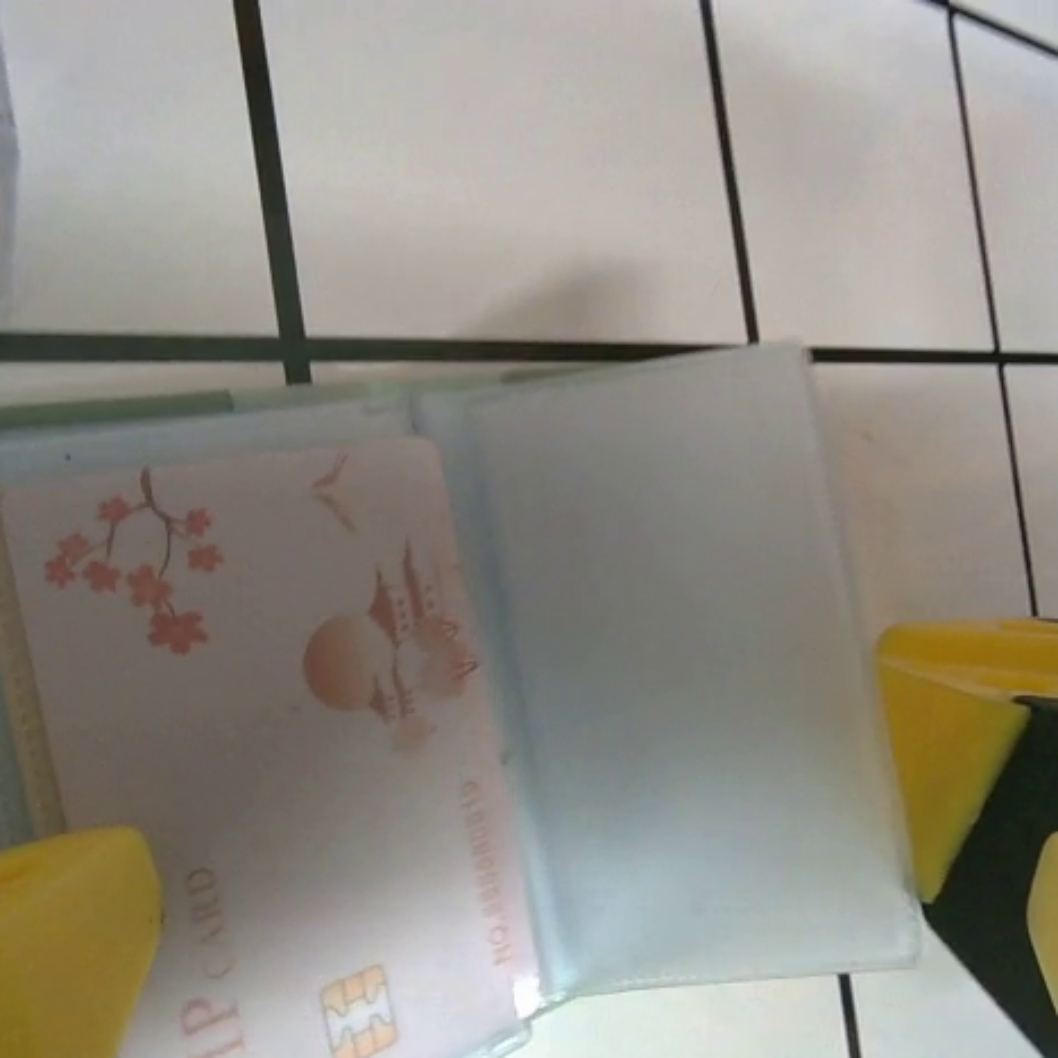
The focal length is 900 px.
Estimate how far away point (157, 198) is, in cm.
12.2
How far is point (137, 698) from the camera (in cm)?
11.0
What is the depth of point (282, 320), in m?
0.13
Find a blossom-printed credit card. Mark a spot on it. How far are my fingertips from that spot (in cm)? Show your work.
Where the fingertips would meet: pixel (595, 875), depth: about 9.4 cm
Blossom-printed credit card: pixel (252, 633), depth: about 11.8 cm
Ahead = object depth - fingertip depth = 11.8 - 9.4 = 2.4 cm
Right of the fingertips: about -4.5 cm
Down from the fingertips: about -2.3 cm
Distance = sqrt(ahead^2 + right^2 + down^2) = sqrt(2.4^2 + (-4.5)^2 + (-2.3)^2) = 5.6 cm
